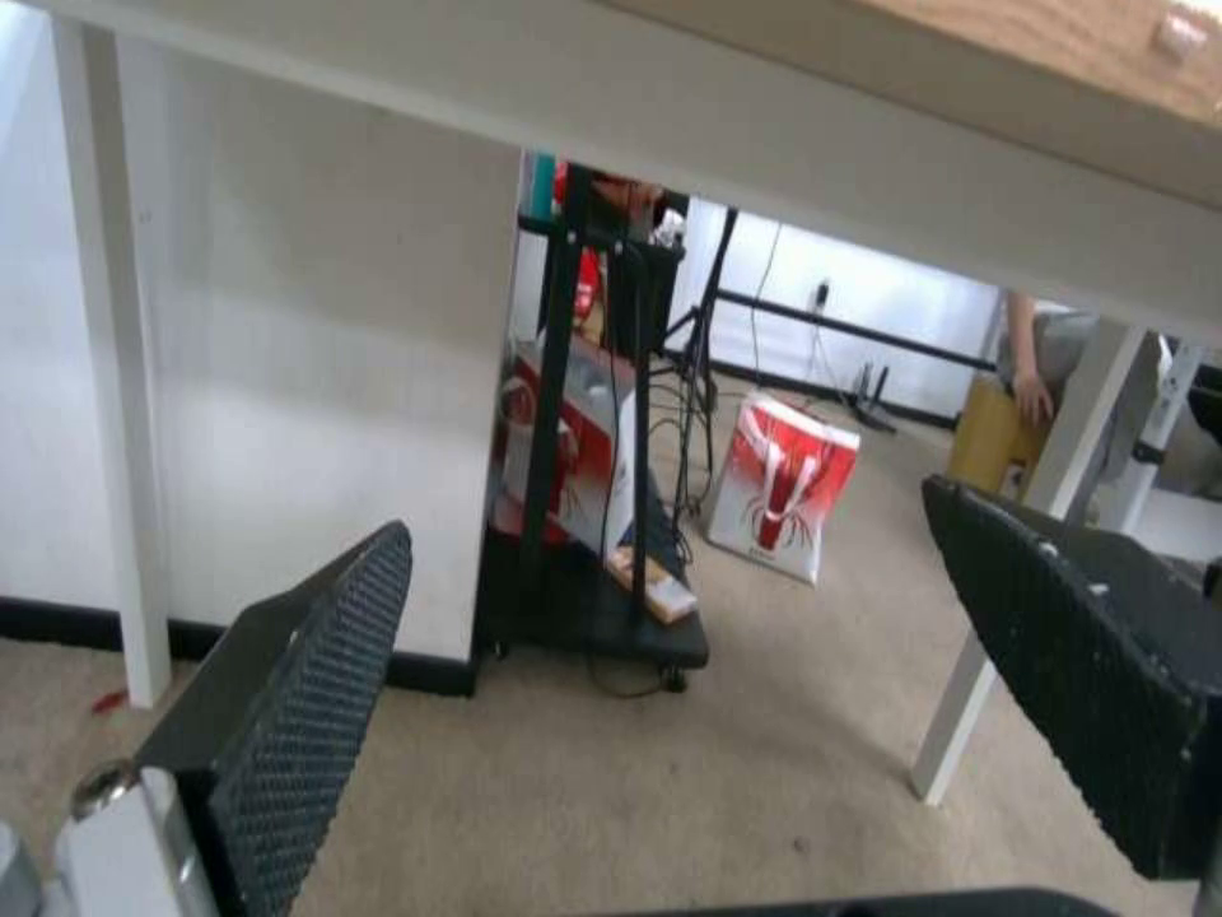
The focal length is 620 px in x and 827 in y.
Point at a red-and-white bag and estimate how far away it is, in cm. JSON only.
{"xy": [787, 469], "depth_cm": 145.5}
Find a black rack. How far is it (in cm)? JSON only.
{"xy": [545, 594], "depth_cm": 108.9}
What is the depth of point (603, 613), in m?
1.093
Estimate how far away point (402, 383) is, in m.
0.808
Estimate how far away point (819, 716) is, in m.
1.135
